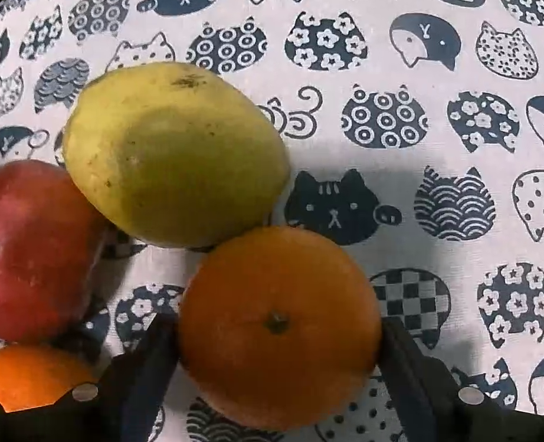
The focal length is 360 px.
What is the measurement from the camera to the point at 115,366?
84 millimetres

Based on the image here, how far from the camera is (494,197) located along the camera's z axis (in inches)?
5.75

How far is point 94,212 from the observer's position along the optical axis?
121mm

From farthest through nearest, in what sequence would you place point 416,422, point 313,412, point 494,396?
point 494,396 > point 313,412 > point 416,422

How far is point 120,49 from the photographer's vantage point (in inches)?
7.00

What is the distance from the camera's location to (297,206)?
6.09 inches

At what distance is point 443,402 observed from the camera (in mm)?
70

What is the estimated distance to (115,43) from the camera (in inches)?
7.02

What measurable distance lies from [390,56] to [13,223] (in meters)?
0.180

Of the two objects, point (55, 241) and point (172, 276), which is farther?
point (172, 276)

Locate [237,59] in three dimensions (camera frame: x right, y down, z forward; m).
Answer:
(-0.018, -0.082, 0.171)

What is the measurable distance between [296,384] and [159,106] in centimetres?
8.8

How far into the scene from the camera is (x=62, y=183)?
0.114m

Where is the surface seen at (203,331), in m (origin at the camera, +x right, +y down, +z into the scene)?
(-0.019, 0.030, 0.096)

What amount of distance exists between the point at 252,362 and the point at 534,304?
130 mm

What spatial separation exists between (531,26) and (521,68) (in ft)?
0.120

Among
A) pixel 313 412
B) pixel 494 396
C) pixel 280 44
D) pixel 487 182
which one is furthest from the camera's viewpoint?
pixel 280 44

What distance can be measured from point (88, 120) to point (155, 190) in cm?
3.4

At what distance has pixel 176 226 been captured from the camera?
112 millimetres

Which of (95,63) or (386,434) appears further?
(95,63)

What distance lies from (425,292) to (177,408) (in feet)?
0.374

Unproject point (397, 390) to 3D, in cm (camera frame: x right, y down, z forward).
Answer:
(3.5, 4.7, 8.9)

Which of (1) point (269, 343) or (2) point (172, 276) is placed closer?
(1) point (269, 343)
